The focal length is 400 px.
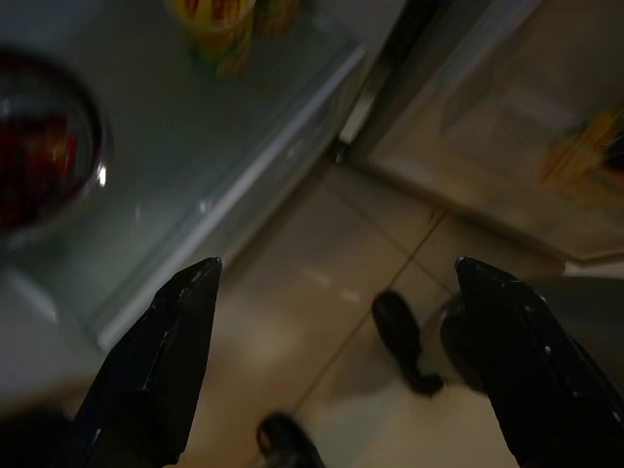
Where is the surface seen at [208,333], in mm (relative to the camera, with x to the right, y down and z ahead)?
(-27, 25, 100)

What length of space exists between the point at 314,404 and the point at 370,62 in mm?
539

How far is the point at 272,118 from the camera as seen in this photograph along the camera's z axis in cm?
44.9

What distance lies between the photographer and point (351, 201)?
0.79m

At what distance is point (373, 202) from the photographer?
801mm

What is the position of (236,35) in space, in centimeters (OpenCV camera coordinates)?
(-7.5, -18.7, 37.5)

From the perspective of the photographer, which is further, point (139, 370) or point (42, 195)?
point (42, 195)

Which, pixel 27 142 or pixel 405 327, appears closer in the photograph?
pixel 27 142

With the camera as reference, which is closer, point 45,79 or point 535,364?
point 535,364

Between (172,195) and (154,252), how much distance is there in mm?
60

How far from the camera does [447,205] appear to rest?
0.80m

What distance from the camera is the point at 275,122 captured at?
0.45m

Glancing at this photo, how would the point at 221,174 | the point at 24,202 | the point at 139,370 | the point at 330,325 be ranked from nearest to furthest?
the point at 139,370
the point at 24,202
the point at 221,174
the point at 330,325

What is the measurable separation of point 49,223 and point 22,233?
0.77 inches

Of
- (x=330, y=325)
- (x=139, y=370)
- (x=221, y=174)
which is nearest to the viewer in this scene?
(x=139, y=370)

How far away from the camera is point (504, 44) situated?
42.1 cm

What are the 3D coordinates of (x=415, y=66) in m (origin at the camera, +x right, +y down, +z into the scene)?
(0.127, -0.210, 0.501)

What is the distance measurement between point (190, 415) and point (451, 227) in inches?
31.67

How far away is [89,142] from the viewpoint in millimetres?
344

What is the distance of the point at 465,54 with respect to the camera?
17.16 inches

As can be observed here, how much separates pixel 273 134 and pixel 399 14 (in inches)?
7.55

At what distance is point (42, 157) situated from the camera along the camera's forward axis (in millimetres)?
330

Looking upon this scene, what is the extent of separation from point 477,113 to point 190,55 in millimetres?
364
